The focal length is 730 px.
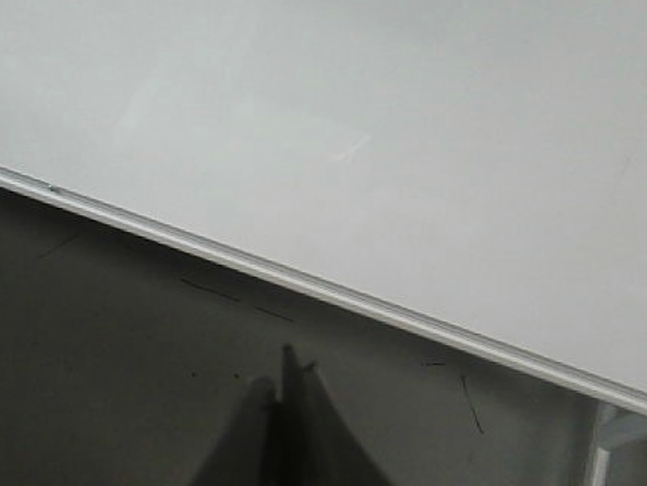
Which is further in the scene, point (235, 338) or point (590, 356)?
point (235, 338)

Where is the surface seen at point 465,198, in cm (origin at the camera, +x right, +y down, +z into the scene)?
(8.4, -2.7, 44.0)

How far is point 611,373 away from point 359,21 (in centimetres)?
27.5

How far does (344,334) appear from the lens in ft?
3.54

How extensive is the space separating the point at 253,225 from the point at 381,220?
87 millimetres

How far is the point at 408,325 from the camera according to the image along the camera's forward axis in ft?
1.64

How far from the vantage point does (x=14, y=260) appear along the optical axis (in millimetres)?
1060

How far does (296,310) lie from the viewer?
1.08 m

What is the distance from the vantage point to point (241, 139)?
45.3 centimetres

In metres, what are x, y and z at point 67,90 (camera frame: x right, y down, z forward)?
(-0.167, -0.100, 0.470)

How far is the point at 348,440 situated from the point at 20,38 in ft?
1.47

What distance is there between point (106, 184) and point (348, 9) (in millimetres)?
214

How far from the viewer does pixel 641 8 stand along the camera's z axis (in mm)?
357

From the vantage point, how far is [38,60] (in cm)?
46.5

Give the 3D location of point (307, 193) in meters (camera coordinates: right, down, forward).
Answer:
(-0.011, -0.031, 0.464)

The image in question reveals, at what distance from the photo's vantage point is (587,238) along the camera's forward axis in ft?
1.42

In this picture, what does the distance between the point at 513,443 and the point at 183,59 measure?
0.80 m

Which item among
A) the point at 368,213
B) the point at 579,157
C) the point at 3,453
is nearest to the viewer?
the point at 579,157

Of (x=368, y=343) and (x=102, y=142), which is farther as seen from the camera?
(x=368, y=343)

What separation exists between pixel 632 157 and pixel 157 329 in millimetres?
786

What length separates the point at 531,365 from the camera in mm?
487

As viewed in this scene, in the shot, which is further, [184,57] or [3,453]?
[3,453]

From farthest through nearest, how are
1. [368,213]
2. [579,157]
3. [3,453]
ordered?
1. [3,453]
2. [368,213]
3. [579,157]
